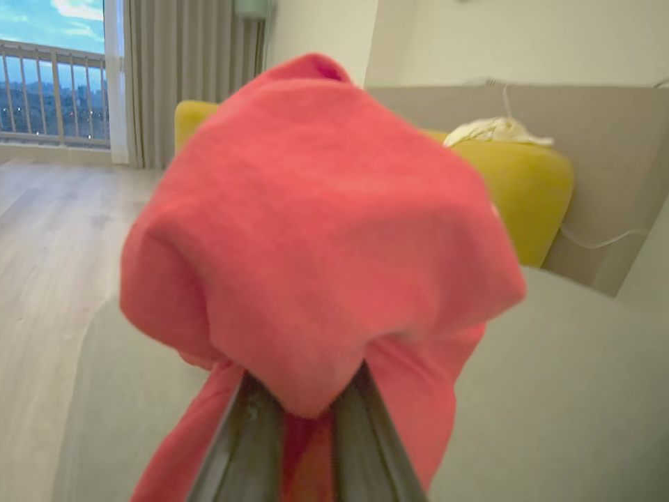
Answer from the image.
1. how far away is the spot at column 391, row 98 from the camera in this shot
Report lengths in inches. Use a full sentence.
Relative to the camera, the spot at column 391, row 98 sits at a depth of 72.9 in.
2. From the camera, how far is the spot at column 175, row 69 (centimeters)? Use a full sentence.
Seen from the camera, the spot at column 175, row 69 lies at a depth of 323.4 cm.
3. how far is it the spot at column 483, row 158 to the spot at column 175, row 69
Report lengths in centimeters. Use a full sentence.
In the real scene, the spot at column 483, row 158 and the spot at column 175, row 69 are separated by 324.6 cm, point to point.
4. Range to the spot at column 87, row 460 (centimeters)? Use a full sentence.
Looking through the camera, the spot at column 87, row 460 is about 27.6 cm away.
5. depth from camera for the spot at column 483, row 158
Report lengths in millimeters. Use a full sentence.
In camera coordinates, the spot at column 483, row 158 has a depth of 1162 mm.
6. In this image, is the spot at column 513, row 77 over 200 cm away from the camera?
no
